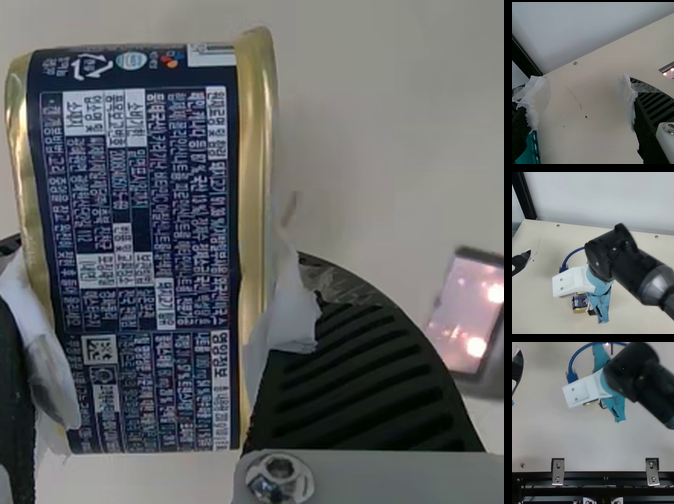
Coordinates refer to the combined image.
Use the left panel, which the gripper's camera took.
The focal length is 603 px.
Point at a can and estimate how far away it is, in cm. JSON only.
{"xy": [145, 190], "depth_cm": 10.0}
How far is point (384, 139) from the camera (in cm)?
20.6
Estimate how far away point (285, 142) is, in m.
0.202
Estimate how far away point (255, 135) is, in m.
0.097
